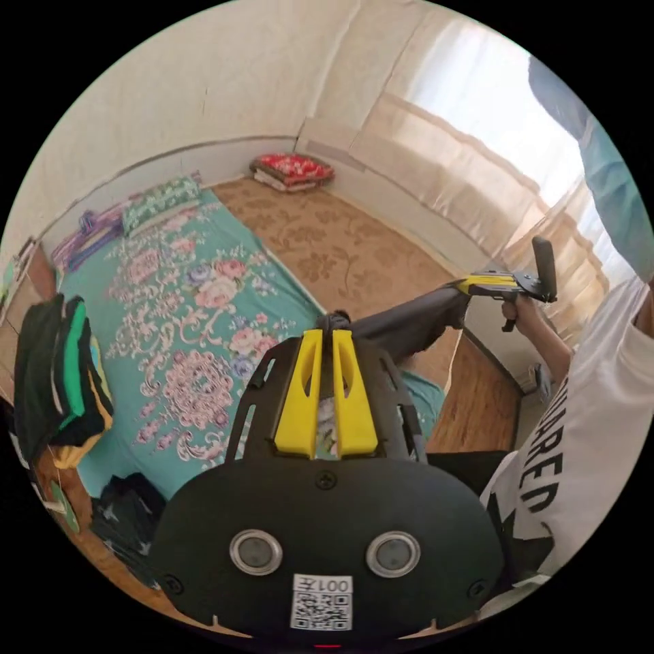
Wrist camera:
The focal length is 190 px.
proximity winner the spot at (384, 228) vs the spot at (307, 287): spot at (307, 287)
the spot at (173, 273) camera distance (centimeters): 50.6
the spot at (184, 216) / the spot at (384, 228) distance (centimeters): 111.3
